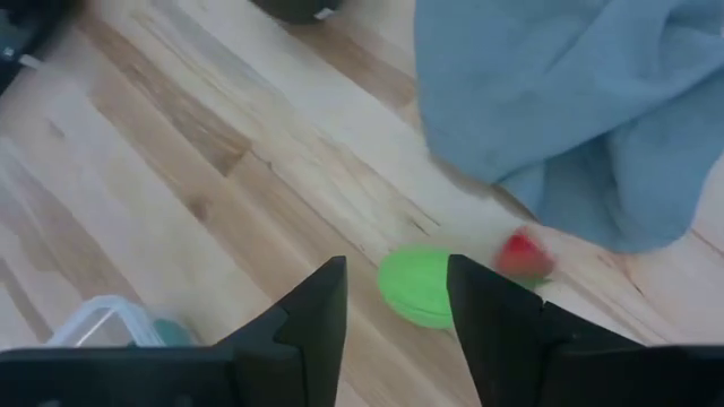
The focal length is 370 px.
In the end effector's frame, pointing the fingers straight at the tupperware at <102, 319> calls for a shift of 199 mm left and 113 mm down.
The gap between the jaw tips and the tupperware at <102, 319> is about 258 mm.
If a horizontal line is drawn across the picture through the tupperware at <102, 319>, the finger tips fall above it.
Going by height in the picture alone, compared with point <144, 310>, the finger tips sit higher.
